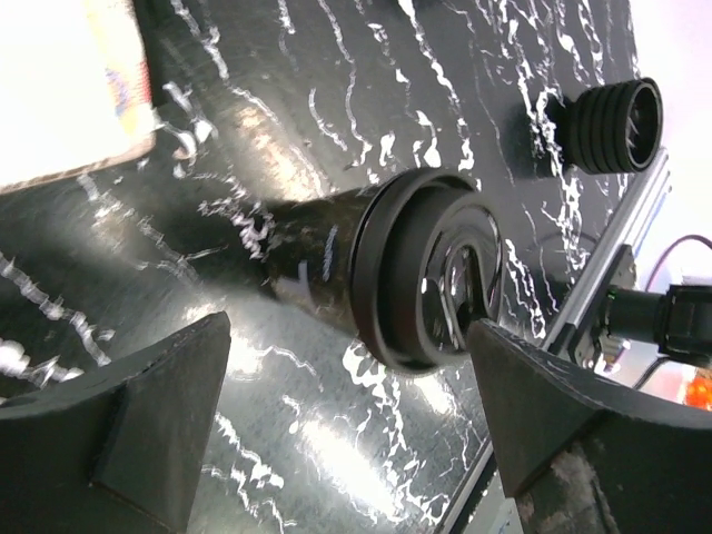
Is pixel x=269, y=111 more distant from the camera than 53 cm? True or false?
false
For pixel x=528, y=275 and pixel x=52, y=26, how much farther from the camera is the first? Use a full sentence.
Measured from the camera, pixel x=528, y=275 sits behind pixel x=52, y=26 by 29.7 cm.
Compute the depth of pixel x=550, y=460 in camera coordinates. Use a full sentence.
Pixel x=550, y=460 is at a depth of 9.0 cm.
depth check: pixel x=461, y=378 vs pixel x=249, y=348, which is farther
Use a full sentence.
Of pixel x=461, y=378 and pixel x=249, y=348, the more distant from the viewpoint is pixel x=461, y=378.
